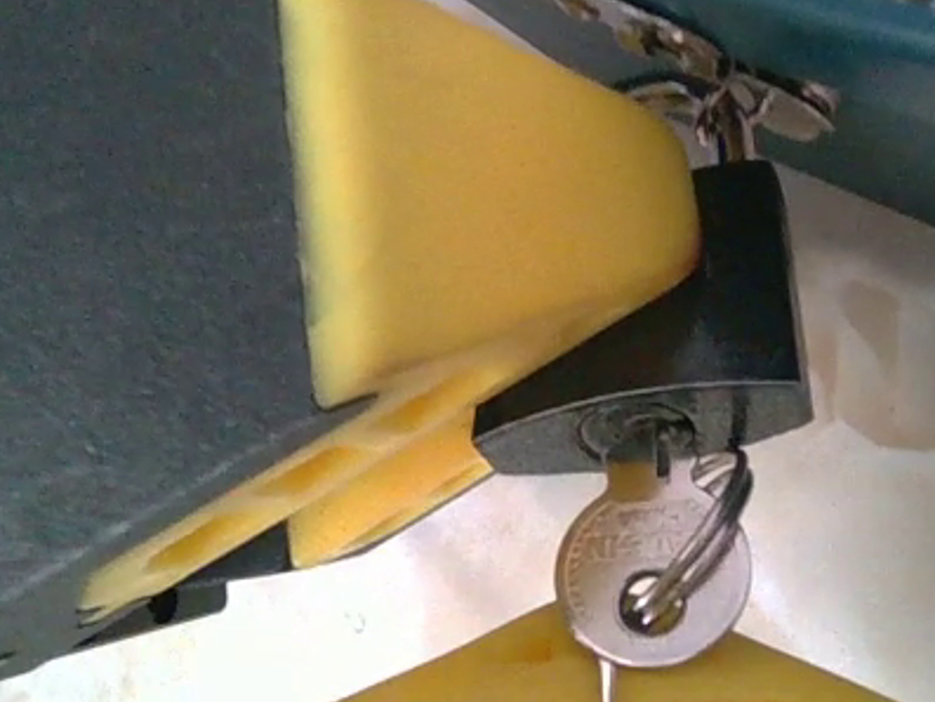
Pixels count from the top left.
how wide would u say the small silver key is
About 1.6 centimeters, judging by the image.

